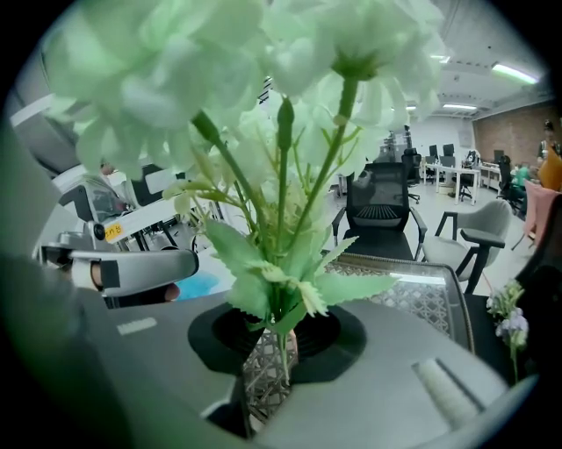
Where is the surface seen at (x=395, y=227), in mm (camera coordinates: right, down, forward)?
(899, 56, 856)

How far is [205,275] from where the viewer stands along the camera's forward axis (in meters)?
0.543

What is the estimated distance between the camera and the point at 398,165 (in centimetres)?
73.8

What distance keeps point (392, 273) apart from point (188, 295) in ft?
2.432

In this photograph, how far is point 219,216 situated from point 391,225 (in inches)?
53.82

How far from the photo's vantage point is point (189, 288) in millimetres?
436

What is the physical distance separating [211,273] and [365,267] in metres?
0.717

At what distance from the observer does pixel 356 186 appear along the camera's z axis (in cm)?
95.4

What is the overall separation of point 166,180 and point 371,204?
4.108 ft

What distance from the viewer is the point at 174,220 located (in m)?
4.197

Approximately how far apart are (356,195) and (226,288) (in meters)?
1.069

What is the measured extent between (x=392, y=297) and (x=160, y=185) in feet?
2.839

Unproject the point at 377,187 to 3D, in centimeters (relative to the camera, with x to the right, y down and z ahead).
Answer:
(72.6, -25.3, 86.4)

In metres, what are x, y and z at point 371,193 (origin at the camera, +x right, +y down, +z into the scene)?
(0.696, -0.209, 0.896)

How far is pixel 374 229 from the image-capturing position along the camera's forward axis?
3.159 feet

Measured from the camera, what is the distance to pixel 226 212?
100.1cm

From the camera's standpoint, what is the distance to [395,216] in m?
0.816

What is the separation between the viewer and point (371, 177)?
87.9 centimetres
